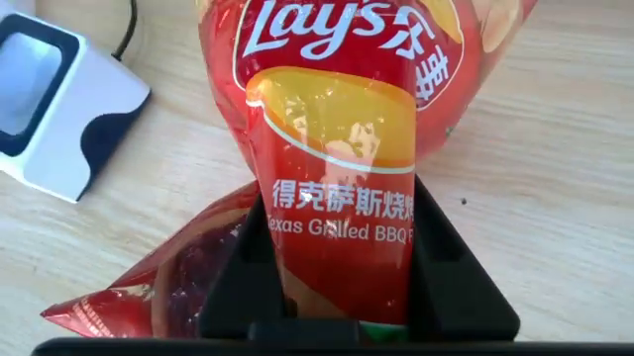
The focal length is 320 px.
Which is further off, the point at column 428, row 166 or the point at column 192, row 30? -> the point at column 192, row 30
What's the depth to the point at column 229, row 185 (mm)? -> 226 mm
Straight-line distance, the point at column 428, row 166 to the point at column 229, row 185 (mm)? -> 134 mm
